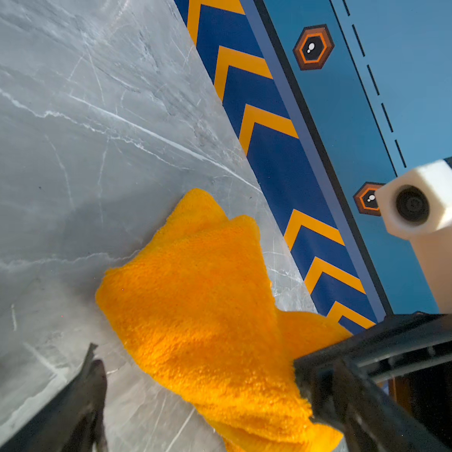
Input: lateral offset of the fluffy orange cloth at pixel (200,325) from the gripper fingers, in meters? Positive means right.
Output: -0.012
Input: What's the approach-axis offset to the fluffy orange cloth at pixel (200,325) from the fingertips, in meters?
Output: 0.036
